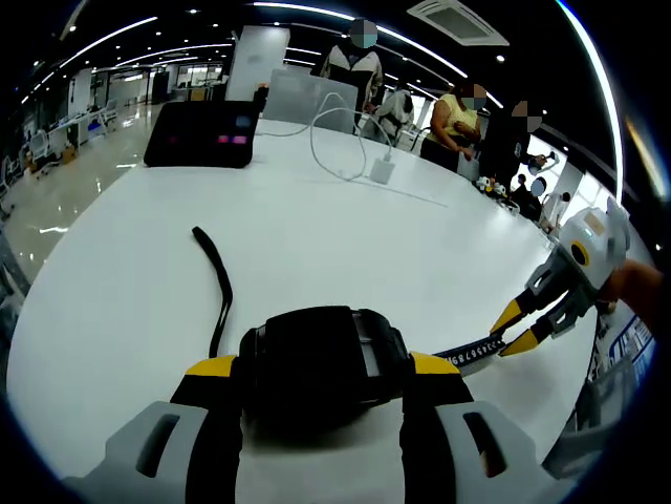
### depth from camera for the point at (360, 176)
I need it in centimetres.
Its depth is about 49.2 cm.

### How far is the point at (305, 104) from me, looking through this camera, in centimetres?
Around 93.3 cm.

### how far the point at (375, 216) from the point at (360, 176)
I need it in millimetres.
Somewhere around 178 mm.

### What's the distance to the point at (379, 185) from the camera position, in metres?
0.484 m or so.

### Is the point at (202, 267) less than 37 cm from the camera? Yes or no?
yes

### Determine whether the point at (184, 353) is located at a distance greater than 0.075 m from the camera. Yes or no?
yes

